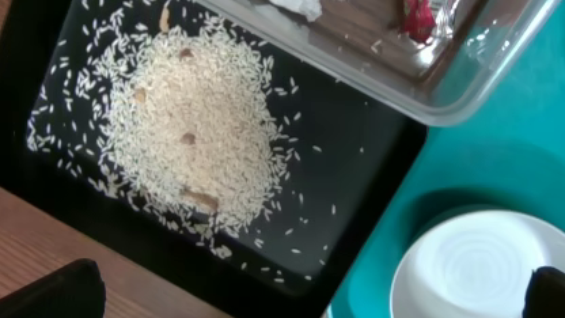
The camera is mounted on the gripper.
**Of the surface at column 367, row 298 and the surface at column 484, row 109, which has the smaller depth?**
The surface at column 484, row 109.

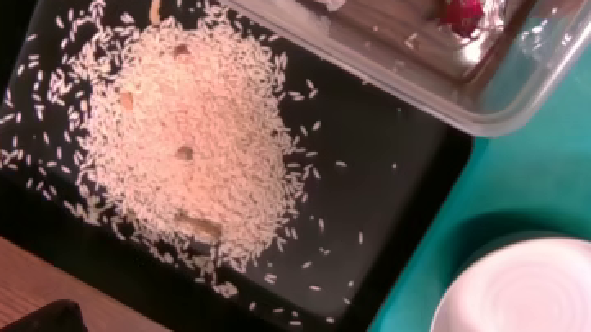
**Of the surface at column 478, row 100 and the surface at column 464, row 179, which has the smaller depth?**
The surface at column 478, row 100.

